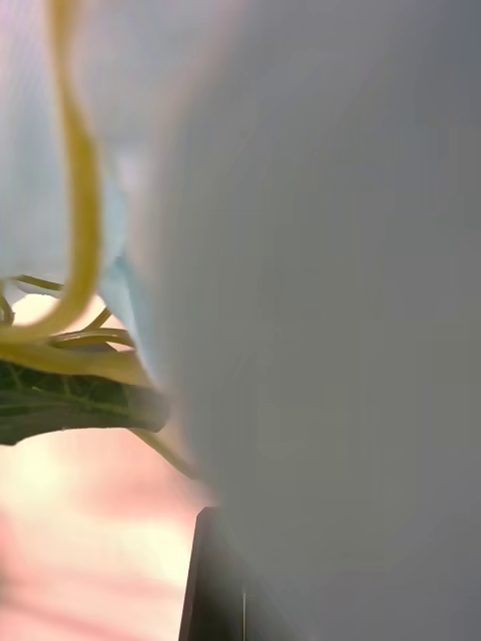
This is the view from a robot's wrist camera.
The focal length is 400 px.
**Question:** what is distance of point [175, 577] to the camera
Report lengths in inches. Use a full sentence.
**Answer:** Point [175, 577] is at a depth of 7.1in.

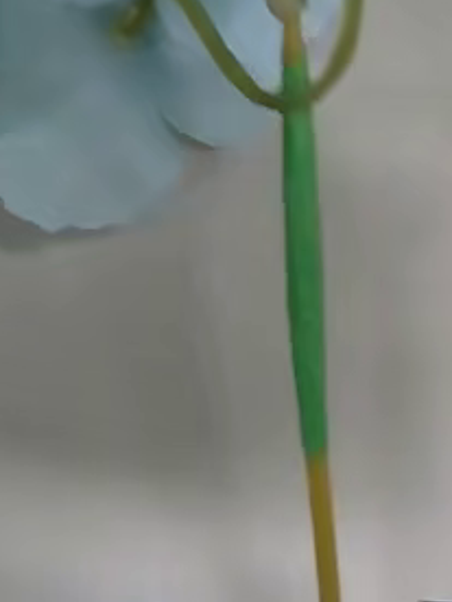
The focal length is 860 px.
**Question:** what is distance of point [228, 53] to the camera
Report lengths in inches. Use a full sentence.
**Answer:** Point [228, 53] is at a depth of 5.0in.

